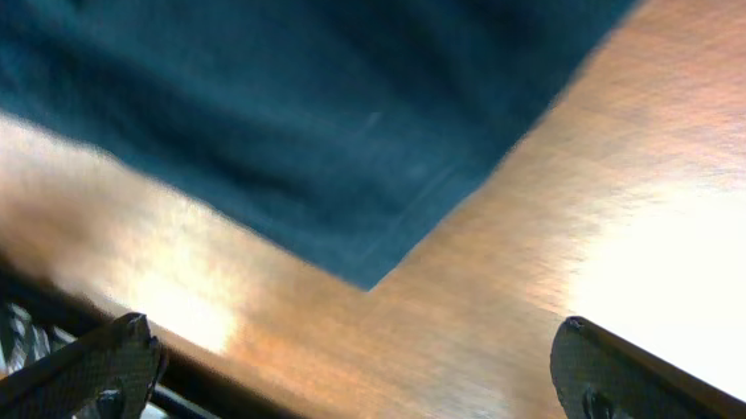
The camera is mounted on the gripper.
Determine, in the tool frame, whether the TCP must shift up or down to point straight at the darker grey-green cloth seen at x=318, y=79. up
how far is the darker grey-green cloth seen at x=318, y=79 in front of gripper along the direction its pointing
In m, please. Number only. 0.099
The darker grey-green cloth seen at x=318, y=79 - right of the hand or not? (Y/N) N.
